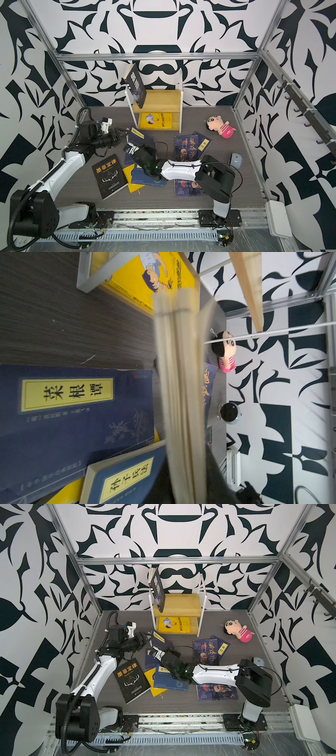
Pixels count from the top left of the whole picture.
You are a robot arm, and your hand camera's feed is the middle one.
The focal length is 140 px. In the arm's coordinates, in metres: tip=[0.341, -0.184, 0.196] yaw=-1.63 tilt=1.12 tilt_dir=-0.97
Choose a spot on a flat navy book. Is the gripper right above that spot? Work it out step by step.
Flat navy book: at (69, 415)
Where the gripper would land: (77, 424)
Offset right in the image: about -0.009 m
Offset up in the image: about 0.012 m
Image right, in the arm's axes = (cos(yaw), sin(yaw)) = (cos(-1.63), sin(-1.63)) = (-0.059, -0.998)
Image up, in the arm's axes = (-sin(yaw), cos(yaw)) = (0.998, -0.059)
Move = offset right * image right + offset up * image up = -0.009 * (-0.059, -0.998) + 0.012 * (0.998, -0.059) = (0.013, 0.008) m
Goal = tip + move = (0.341, -0.184) + (0.013, 0.008) = (0.354, -0.176) m
Length of the move = sqrt(0.013^2 + 0.008^2) = 0.015 m
Lined up (within 0.02 m)? 0.015 < 0.02, so yes
